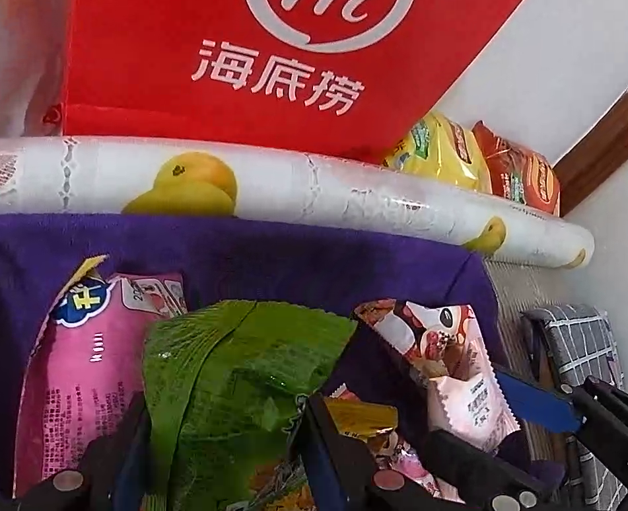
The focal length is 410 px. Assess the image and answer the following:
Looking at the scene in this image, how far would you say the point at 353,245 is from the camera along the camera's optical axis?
25.2 centimetres

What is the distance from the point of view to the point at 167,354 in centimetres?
10.3

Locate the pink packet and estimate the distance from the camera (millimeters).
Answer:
(472, 403), 151 millimeters

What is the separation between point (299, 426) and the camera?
98 mm

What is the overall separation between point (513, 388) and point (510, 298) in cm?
24.5

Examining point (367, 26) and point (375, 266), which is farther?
point (375, 266)

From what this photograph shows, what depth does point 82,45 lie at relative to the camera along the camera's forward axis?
0.15m

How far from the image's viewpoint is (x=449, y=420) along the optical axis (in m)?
0.14

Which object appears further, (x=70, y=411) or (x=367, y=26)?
(x=367, y=26)

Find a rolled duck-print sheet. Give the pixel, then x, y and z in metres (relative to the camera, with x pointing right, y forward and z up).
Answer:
(102, 185), at (-0.091, 0.159, 0.033)

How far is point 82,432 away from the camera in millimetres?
105

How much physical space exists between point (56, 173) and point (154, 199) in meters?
0.05

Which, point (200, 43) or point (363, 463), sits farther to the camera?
point (200, 43)

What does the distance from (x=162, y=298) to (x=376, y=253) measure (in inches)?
5.77

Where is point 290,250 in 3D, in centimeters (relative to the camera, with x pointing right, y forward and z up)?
(-1.3, 23.1, 0.3)

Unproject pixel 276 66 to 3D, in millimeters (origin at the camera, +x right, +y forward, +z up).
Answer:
(-16, 198, 100)

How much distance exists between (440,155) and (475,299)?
136mm

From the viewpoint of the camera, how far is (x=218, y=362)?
98mm

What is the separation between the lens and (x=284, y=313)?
0.371ft

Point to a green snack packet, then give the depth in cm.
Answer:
(234,403), 9.2 cm
